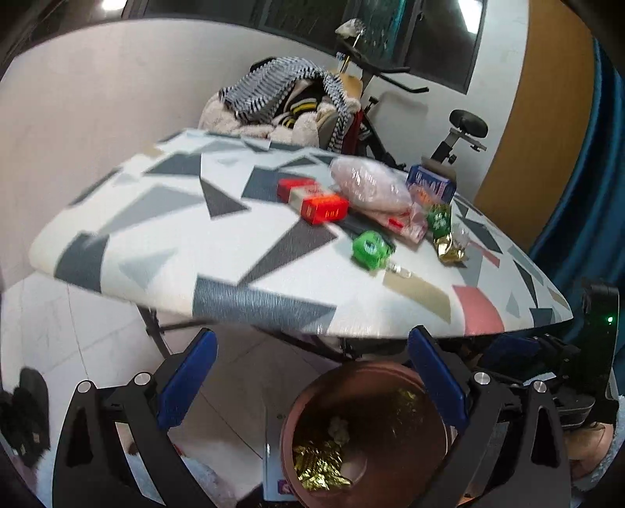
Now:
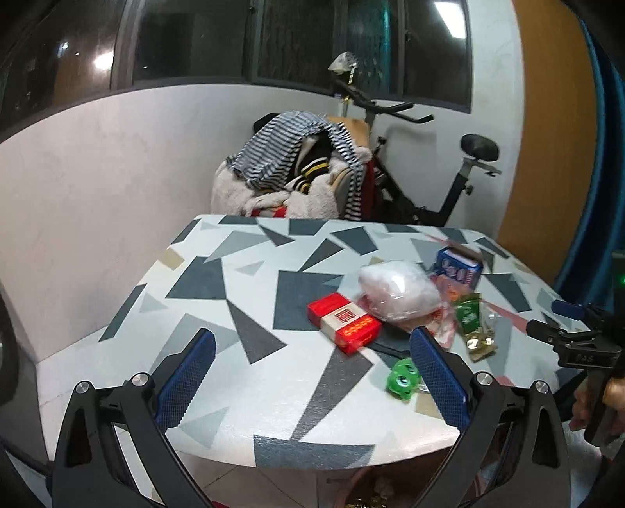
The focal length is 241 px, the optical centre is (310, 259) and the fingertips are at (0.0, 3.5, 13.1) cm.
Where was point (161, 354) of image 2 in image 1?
[125, 210]
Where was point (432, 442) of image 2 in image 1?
[401, 320]
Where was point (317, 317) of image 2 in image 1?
[286, 191]
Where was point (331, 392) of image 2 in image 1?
[290, 249]
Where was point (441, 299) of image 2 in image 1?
[412, 200]
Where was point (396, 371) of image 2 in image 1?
[362, 237]
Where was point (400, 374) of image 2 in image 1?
[367, 239]
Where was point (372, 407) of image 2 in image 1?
[333, 271]
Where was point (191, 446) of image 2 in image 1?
[130, 289]
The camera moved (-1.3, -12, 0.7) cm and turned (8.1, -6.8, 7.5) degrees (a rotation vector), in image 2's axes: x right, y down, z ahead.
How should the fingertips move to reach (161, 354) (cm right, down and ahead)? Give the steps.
Same point in image 1: (125, 210)
Lens distortion: too large to triangulate
Depth ≈ 25.3 cm
Right of the camera ≈ -19.5 cm
Down from the camera ≈ 12.3 cm
Offset = (right, down, depth) − fingertips = (-19.5, 12.3, 25.3) − (0.0, 3.5, 13.1) = (-19.5, 8.8, 12.2) cm
Would closing now pinch that exact spot? no
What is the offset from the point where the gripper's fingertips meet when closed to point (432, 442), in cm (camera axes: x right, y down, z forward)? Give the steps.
Same point in image 1: (401, 320)
Lens distortion: too large to triangulate
Depth ≈ 17.4 cm
Right of the camera ≈ 12.8 cm
Down from the camera ≈ 19.3 cm
Offset = (right, down, depth) − fingertips = (12.8, 19.3, 17.4) − (0.0, 3.5, 13.1) = (12.8, 15.8, 4.3) cm
Would closing now pinch that exact spot? no
